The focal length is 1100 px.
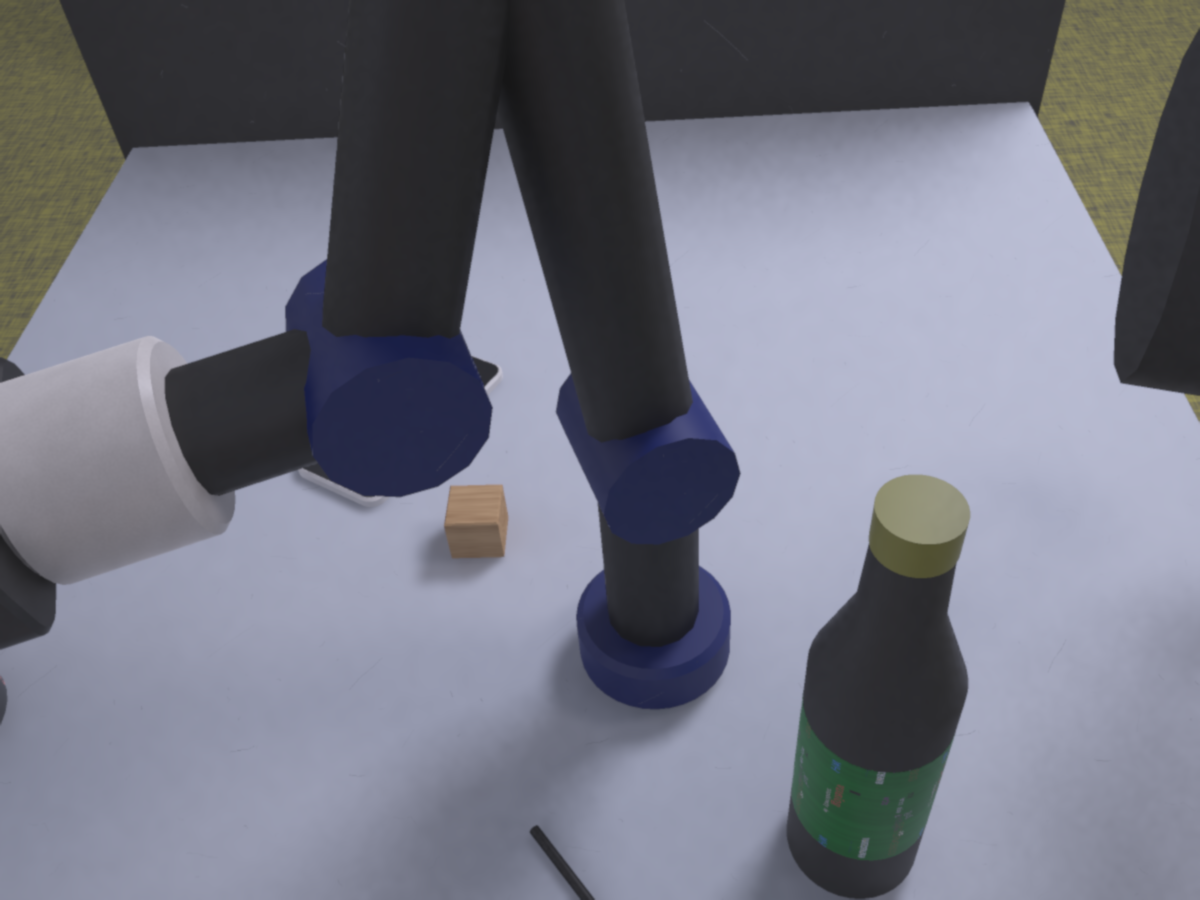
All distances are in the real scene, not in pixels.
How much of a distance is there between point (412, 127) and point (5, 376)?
190 mm

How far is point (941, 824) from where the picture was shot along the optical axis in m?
0.519

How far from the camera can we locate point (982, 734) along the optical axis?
1.806 feet

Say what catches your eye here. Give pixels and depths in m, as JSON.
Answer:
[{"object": "bottle", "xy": [882, 698], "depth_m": 0.393}]

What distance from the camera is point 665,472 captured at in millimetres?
453

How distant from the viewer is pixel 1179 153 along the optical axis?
32.0 cm

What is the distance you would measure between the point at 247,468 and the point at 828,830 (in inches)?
10.97

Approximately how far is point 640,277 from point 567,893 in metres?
0.290

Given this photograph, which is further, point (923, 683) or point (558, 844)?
point (558, 844)

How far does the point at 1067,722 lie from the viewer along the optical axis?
0.552 m

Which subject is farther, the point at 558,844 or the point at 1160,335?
the point at 558,844

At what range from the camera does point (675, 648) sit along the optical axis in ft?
1.825

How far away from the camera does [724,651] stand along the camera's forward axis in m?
0.569

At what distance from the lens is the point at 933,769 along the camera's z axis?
425 millimetres

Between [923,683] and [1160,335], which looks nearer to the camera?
[1160,335]

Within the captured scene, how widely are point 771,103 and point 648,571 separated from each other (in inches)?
23.94

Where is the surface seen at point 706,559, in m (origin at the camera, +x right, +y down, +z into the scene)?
(0.062, 0.063, 0.640)

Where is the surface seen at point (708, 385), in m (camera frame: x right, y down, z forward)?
(0.073, -0.043, 0.744)
